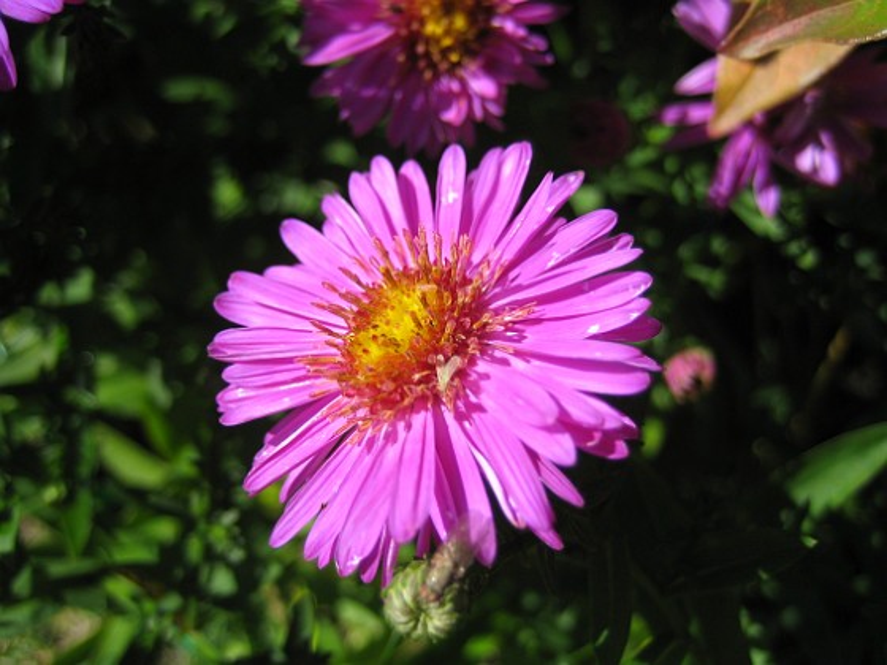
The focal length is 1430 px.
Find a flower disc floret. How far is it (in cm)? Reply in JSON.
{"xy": [411, 330], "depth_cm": 10.8}
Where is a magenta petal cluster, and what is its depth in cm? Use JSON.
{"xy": [434, 358], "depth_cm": 10.6}
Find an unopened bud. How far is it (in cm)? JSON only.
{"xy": [689, 374], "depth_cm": 13.7}
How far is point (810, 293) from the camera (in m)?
0.136
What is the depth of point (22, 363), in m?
0.143
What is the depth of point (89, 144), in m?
0.149
